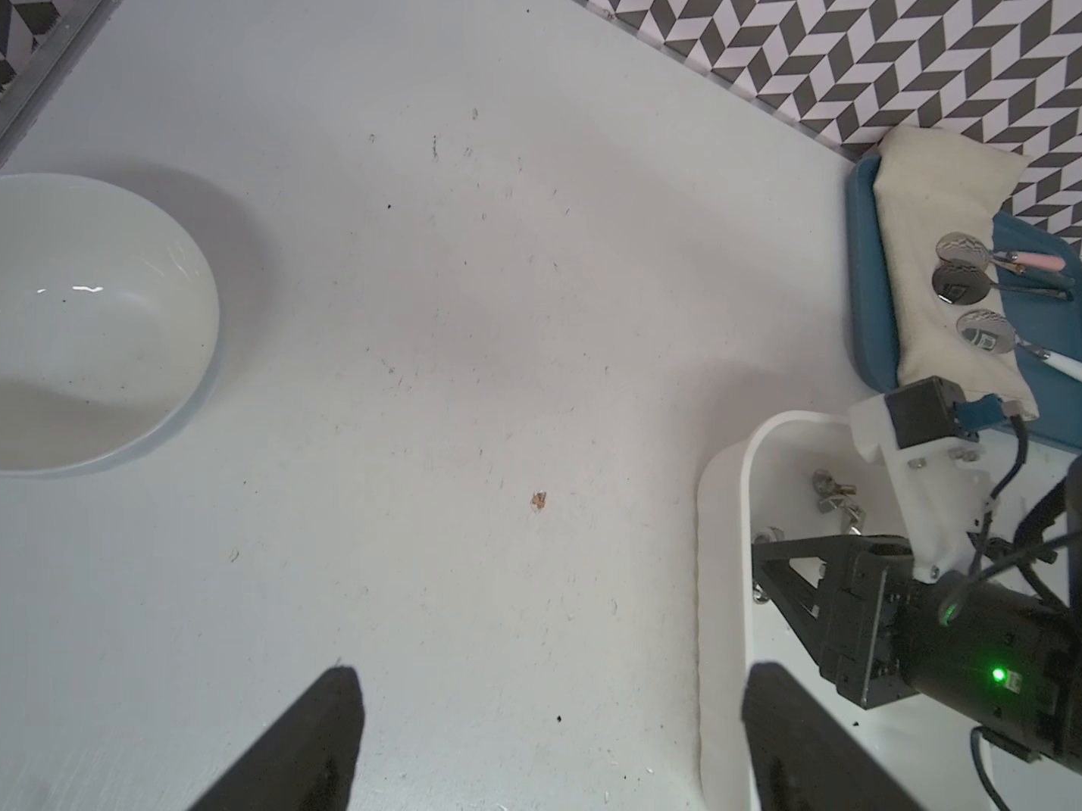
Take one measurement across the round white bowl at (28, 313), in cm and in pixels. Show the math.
Real size ≈ 12.7 cm
Edges: (26, 175), (26, 472)
Apparent size = 472 - 175 = 297 px
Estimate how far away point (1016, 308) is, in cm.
50.5
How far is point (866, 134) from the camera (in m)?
0.502
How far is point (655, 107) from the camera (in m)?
0.445
